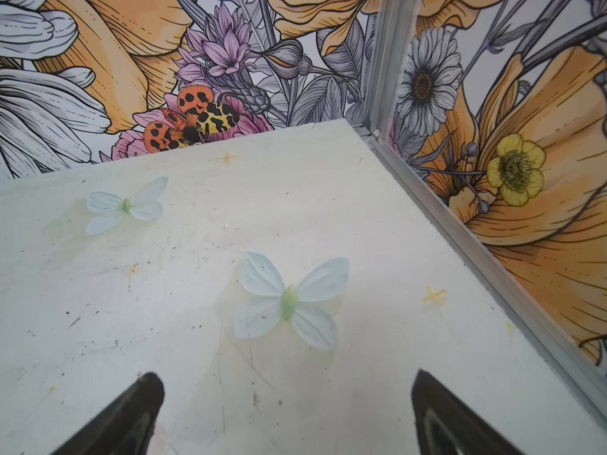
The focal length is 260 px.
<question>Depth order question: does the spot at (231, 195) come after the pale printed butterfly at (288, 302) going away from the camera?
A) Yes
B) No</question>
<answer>A</answer>
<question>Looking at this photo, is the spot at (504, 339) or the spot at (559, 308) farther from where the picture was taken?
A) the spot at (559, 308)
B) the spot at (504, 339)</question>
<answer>A</answer>
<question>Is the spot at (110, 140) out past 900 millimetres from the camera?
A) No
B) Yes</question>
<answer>A</answer>
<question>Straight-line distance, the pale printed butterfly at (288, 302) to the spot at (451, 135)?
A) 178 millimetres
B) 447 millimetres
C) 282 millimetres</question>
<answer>C</answer>
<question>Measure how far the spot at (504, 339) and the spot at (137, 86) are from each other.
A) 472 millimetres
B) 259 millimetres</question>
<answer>A</answer>
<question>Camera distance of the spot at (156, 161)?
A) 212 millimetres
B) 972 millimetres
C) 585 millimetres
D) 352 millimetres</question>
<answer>D</answer>
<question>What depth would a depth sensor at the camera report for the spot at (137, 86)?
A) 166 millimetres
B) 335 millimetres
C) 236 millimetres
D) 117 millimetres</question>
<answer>B</answer>
